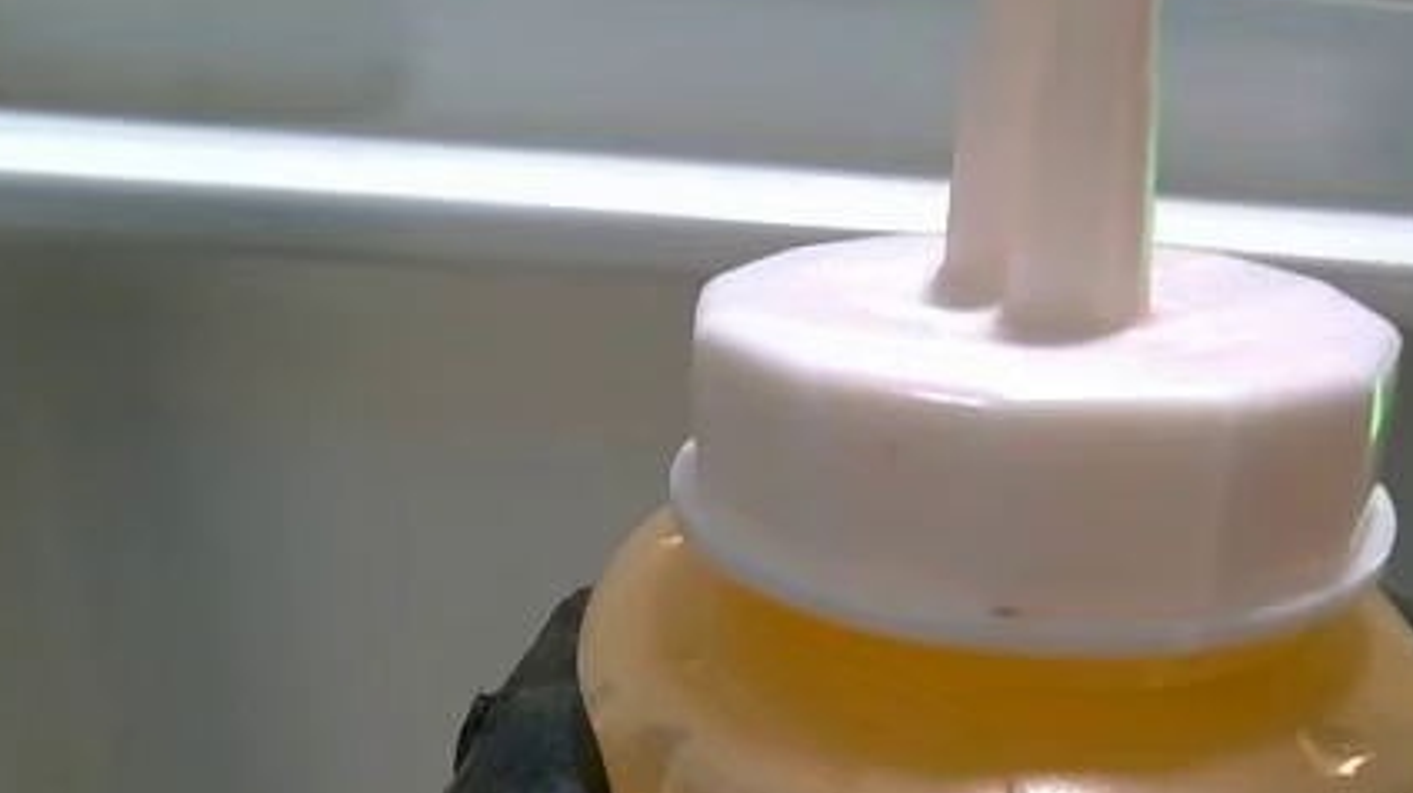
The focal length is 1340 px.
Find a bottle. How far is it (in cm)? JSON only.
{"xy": [1028, 738], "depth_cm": 5.8}
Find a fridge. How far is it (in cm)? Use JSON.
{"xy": [281, 164], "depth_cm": 17.6}
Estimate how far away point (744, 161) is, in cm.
19.0
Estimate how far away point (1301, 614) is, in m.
0.061
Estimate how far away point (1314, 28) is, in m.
0.194
